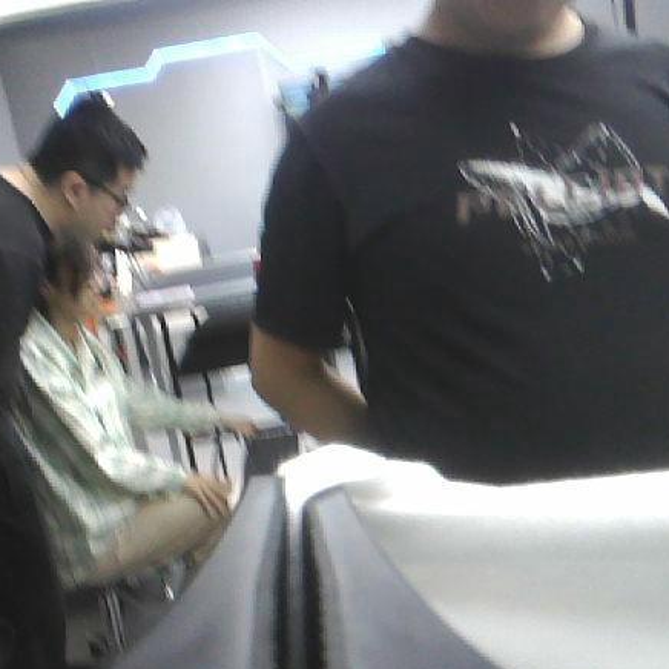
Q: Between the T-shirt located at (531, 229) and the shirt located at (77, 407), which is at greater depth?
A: shirt
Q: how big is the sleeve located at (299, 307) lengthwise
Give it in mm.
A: 171
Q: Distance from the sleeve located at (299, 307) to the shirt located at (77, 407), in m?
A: 0.821
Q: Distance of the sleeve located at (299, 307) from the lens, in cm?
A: 68.7
